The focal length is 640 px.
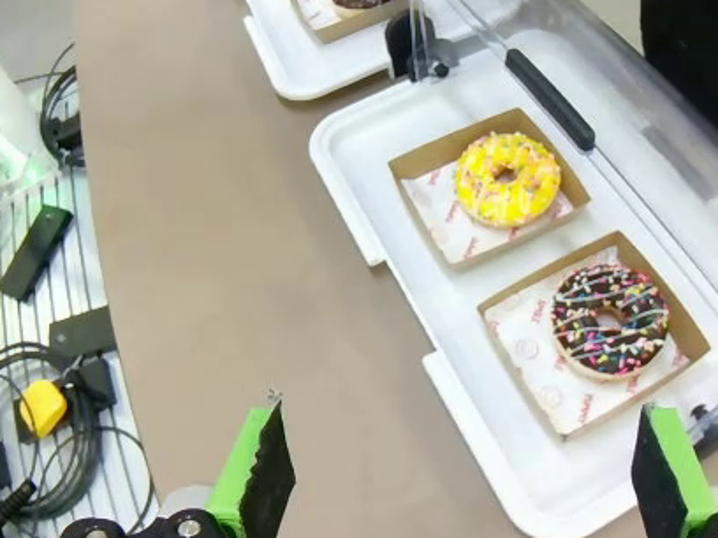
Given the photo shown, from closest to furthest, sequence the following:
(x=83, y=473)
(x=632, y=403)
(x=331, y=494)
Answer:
(x=632, y=403), (x=331, y=494), (x=83, y=473)

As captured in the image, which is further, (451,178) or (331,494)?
(451,178)

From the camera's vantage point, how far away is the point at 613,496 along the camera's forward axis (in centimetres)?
41.1

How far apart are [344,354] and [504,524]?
194 mm

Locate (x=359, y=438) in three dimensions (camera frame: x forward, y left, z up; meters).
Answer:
(0.501, 0.001, -0.136)

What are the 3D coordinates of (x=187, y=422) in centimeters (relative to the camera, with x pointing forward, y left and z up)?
(53.8, 15.2, -13.5)

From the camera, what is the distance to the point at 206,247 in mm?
622

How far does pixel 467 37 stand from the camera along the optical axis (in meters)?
0.640

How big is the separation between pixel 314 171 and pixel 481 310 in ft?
0.780

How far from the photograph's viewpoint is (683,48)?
642 mm

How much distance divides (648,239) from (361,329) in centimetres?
26.2

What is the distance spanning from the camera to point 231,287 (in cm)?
59.3

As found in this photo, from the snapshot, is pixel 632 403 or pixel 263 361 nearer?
pixel 632 403

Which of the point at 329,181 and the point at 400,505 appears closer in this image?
the point at 400,505

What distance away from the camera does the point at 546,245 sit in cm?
53.3

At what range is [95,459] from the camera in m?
0.688

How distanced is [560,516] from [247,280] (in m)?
0.345

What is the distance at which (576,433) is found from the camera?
44.4cm

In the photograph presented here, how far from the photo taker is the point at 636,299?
1.509 ft

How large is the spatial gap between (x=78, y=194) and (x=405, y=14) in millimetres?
573

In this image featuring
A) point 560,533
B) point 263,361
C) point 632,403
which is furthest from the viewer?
point 263,361

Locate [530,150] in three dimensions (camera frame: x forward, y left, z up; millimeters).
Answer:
(552, -153, 107)

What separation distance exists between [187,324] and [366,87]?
0.316 metres
